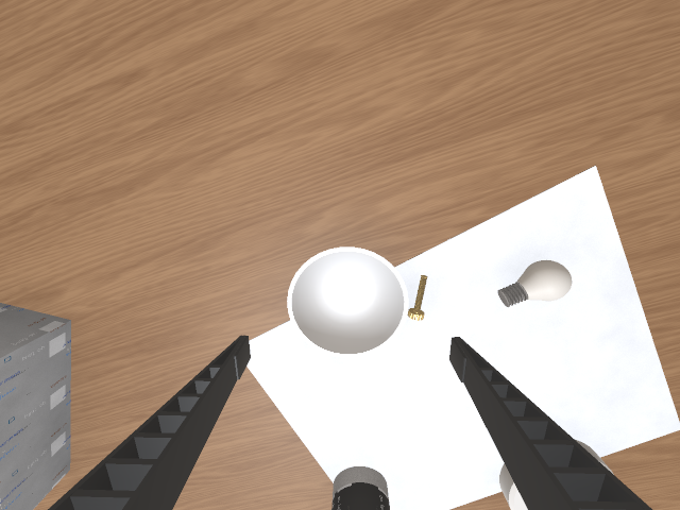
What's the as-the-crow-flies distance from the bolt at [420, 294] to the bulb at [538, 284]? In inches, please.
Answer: approx. 3.0 in
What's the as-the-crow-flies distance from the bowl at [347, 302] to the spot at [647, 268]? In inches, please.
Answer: approx. 8.7 in
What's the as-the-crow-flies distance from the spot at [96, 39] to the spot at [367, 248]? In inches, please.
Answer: approx. 8.7 in
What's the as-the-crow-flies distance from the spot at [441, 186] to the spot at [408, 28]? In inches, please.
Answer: approx. 3.9 in
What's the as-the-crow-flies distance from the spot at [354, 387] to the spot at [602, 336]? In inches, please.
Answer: approx. 7.9 in
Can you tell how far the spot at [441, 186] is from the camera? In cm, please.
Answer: approx. 20.6 cm
